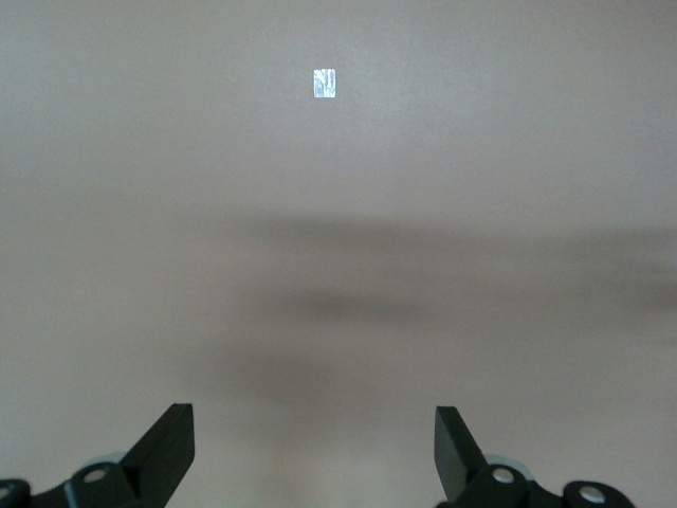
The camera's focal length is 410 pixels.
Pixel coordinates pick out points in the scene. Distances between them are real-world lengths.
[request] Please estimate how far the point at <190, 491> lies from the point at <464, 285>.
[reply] roughly 53.4cm
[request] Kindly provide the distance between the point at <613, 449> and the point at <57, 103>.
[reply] 84.9cm or so.
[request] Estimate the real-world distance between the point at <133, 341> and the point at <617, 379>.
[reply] Roughly 65.7cm.
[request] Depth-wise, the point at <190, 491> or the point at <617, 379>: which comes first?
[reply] The point at <617, 379> sits closer.
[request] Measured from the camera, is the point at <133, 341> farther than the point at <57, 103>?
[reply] yep
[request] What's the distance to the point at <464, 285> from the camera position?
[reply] I'd say 51.3cm.
